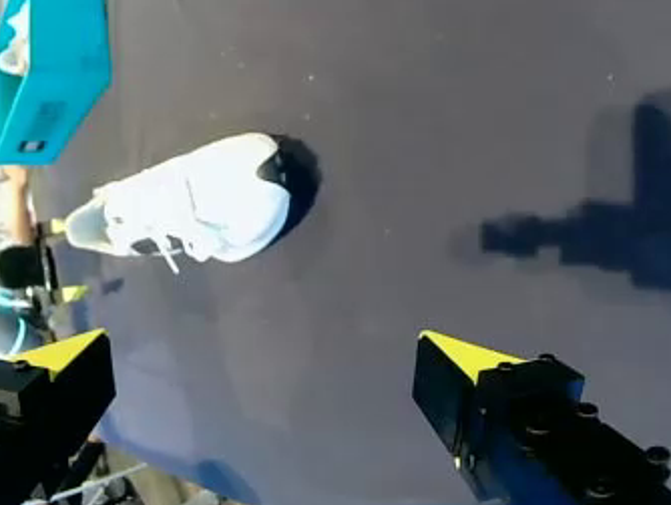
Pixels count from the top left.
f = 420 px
Find which of the surface at (209, 435) and the surface at (296, 99) lies farther from the camera.
The surface at (209, 435)

So how far is the shoe at (199, 200) from the surface at (296, 99)? A rough figure will do.
About 119 mm

Is the shoe at (199, 200) nearer the camera than the surface at (573, 316) is? True or false?
False

between the surface at (414, 53) and the surface at (587, 186) which is further from camera
The surface at (414, 53)

Estimate depth: the surface at (469, 385). A rough figure will do.
About 93 mm

What distance is there between the surface at (209, 435) and the surface at (71, 139)? A rough figure will do.
About 582 mm

